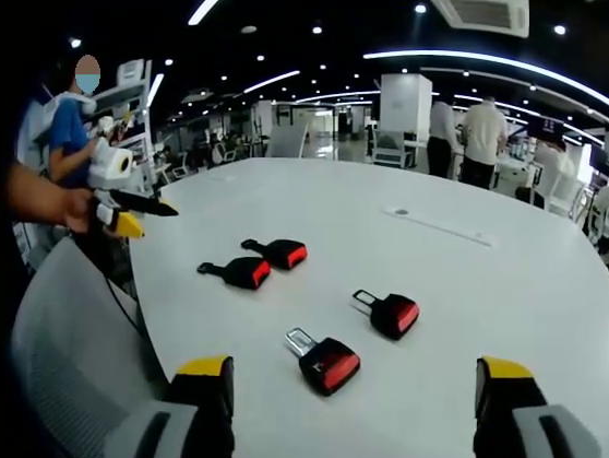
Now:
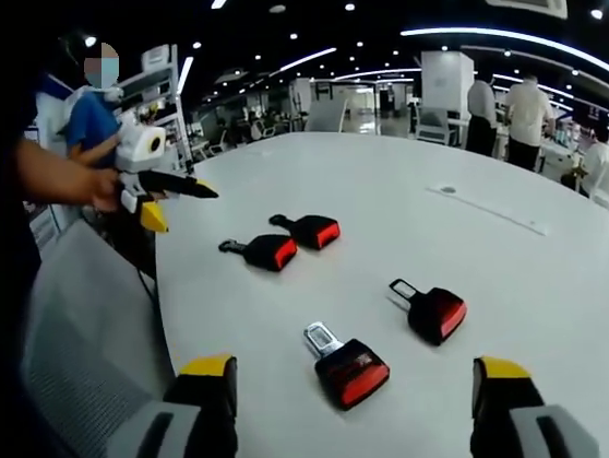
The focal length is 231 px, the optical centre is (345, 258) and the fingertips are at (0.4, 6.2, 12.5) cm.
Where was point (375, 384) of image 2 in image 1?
[350, 372]
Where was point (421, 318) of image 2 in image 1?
[381, 319]
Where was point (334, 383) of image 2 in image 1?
[315, 374]
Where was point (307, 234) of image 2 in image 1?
[278, 256]
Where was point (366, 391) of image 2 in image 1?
[343, 378]
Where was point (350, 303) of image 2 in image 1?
[321, 311]
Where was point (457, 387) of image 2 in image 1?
[418, 372]
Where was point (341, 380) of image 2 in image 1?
[321, 371]
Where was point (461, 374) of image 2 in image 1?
[420, 361]
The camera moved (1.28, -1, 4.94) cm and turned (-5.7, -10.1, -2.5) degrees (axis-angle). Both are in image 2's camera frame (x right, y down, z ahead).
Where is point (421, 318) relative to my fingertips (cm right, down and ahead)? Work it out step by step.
Match in image 1: (381, 319)
Lens distortion: too large to triangulate
Depth: about 20.9 cm
Right of the camera: about 7.4 cm
Down from the camera: about 5.8 cm
From the fingertips = (right, down, depth) - fingertips = (7.4, 5.8, 20.9) - (0.4, 6.2, 12.5) = (7.0, -0.4, 8.4) cm
Between the fingers? no
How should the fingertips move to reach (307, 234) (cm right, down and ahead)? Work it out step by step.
Match in image 1: (278, 256)
Lens distortion: too large to triangulate
Depth: about 33.5 cm
Right of the camera = (x - centre x) * depth / focal length = (307 - 345) * 33.5 / 231 = -5.5 cm
Down from the camera = (y - centre y) * depth / focal length = (234 - 258) * 33.5 / 231 = -3.5 cm
From the fingertips = (right, down, depth) - fingertips = (-5.5, -3.5, 33.5) - (0.4, 6.2, 12.5) = (-5.9, -9.7, 21.0) cm
Between the fingers? no
